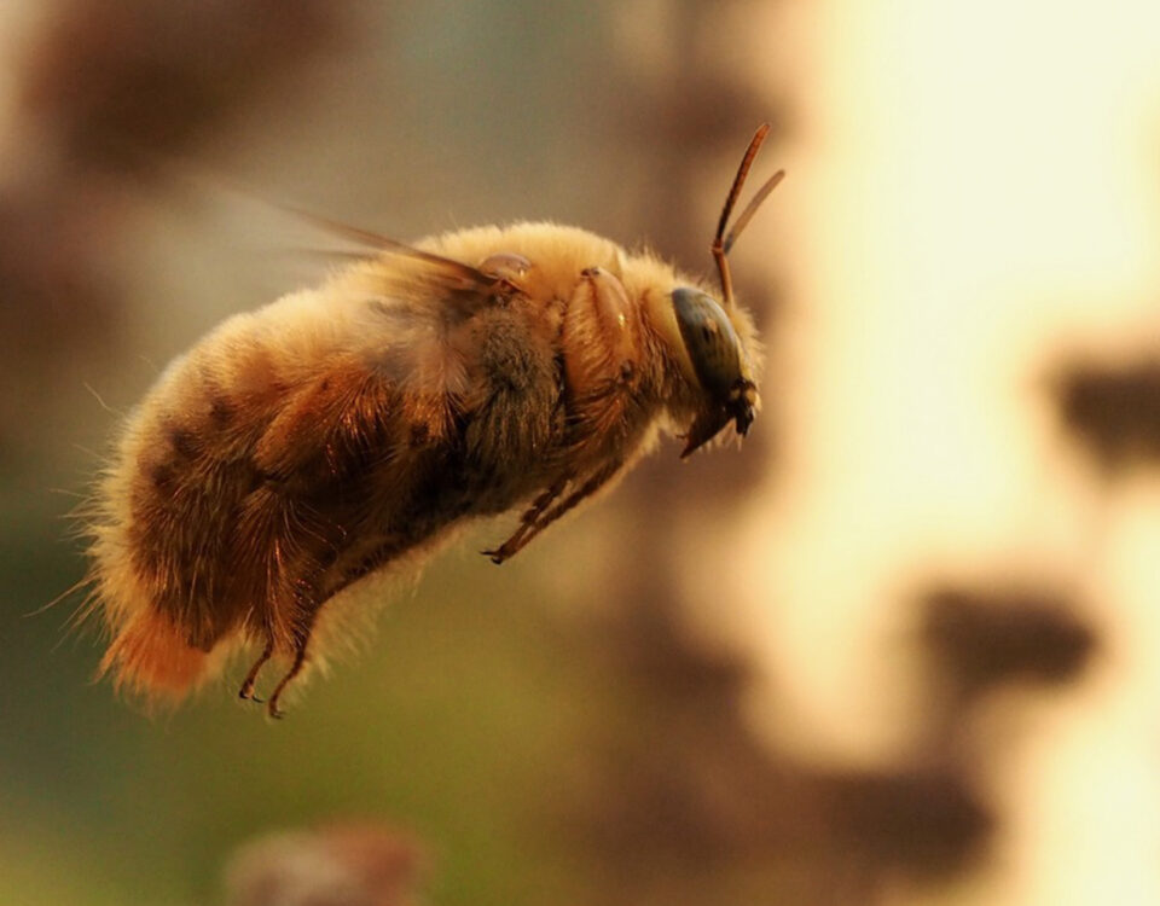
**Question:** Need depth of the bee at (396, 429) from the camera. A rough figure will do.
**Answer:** around 6 centimetres

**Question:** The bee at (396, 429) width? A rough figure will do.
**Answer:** around 1 centimetre

